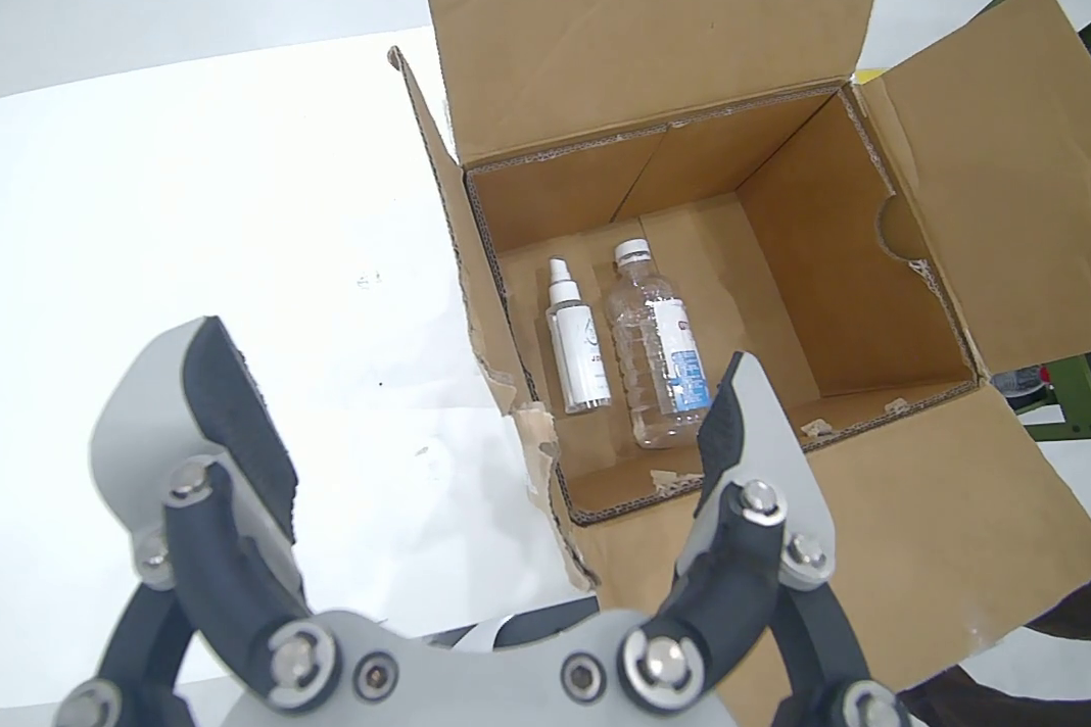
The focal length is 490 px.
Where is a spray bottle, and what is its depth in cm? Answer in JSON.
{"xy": [579, 344], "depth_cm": 41.6}
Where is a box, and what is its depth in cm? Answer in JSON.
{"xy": [840, 279], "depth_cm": 40.1}
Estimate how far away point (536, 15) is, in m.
0.274
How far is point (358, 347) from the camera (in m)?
0.450
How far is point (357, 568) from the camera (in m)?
0.409
